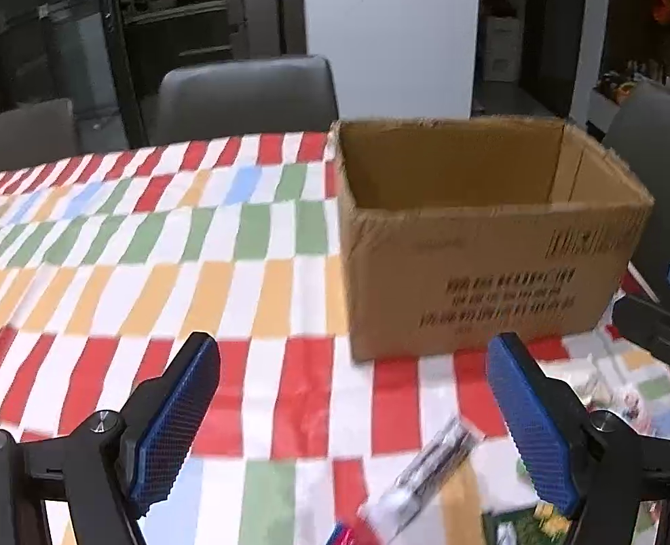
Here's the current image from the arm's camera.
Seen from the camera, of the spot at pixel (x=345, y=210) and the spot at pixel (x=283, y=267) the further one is the spot at pixel (x=283, y=267).
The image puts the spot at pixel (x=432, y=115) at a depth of 1430 mm.
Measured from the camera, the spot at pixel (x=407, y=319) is 300 mm away.
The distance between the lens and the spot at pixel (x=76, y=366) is 340 mm.
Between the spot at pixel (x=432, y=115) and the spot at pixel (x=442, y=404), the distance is 1340 mm.
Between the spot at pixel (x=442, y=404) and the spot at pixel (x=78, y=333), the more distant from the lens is the spot at pixel (x=78, y=333).
